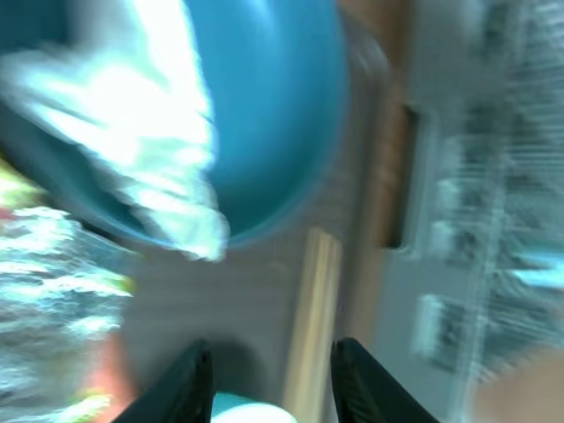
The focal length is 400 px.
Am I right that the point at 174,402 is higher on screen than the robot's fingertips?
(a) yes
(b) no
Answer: (b) no
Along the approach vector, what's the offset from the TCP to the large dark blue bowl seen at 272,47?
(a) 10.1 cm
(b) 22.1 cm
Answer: (b) 22.1 cm
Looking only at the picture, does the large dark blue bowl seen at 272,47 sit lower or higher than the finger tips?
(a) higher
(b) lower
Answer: (a) higher
